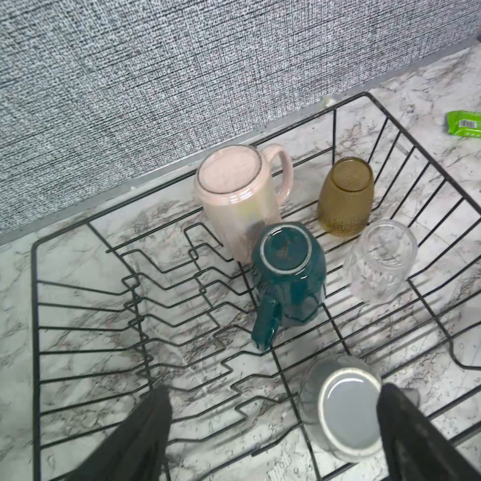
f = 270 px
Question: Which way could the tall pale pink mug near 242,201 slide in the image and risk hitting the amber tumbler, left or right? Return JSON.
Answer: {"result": "right"}

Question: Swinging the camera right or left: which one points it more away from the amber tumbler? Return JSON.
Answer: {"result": "left"}

